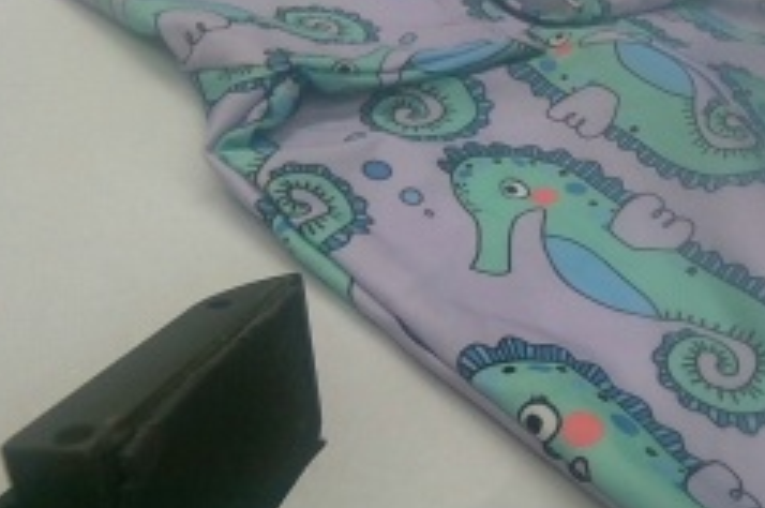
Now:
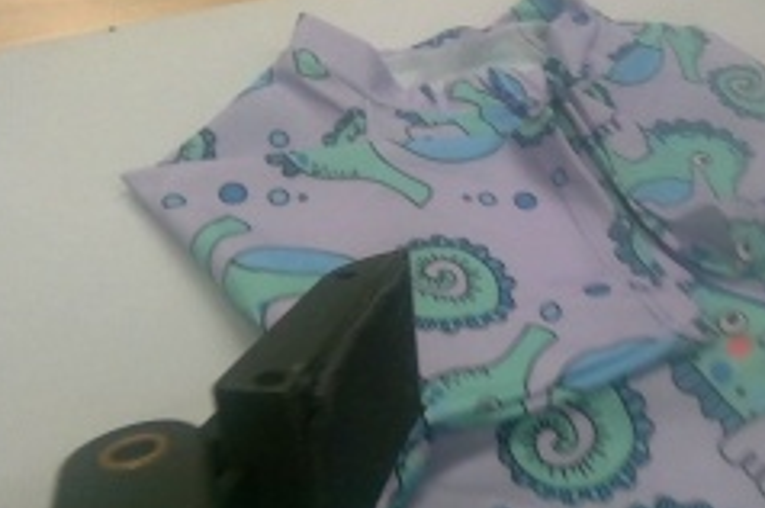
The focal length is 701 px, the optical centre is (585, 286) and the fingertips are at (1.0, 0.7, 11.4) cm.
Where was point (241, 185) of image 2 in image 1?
out of view
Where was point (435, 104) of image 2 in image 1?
out of view
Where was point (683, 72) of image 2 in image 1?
out of view
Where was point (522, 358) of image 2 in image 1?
[379, 55]
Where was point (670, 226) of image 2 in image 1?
out of view
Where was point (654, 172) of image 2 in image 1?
out of view
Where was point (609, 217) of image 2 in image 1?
out of view
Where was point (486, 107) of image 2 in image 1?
out of view
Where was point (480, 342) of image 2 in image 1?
[346, 49]
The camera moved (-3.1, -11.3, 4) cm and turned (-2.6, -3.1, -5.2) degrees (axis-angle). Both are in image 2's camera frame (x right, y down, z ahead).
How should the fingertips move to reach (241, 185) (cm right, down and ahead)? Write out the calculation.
Same point in image 1: out of view, so can't triangulate
Depth ~ 22.0 cm
Right of the camera = (x - centre x) * depth / focal length = (241 - 585) * 22.0 / 701 = -10.8 cm
Down from the camera = (y - centre y) * depth / focal length = (185 - 286) * 22.0 / 701 = -3.2 cm
From the fingertips = (right, down, depth) - fingertips = (-10.8, -3.2, 22.0) - (1.0, 0.7, 11.4) = (-11.8, -3.9, 10.6) cm
Would closing now pinch that exact spot? no
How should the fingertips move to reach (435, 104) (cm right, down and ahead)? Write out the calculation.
Same point in image 1: out of view, so can't triangulate
Depth ~ 27.2 cm
Right of the camera = (x - centre x) * depth / focal length = (435 - 585) * 27.2 / 701 = -5.8 cm
Down from the camera = (y - centre y) * depth / focal length = (104 - 286) * 27.2 / 701 = -7.1 cm
From the fingertips = (right, down, depth) - fingertips = (-5.8, -7.1, 27.2) - (1.0, 0.7, 11.4) = (-6.8, -7.8, 15.8) cm
Would closing now pinch that exact spot? no
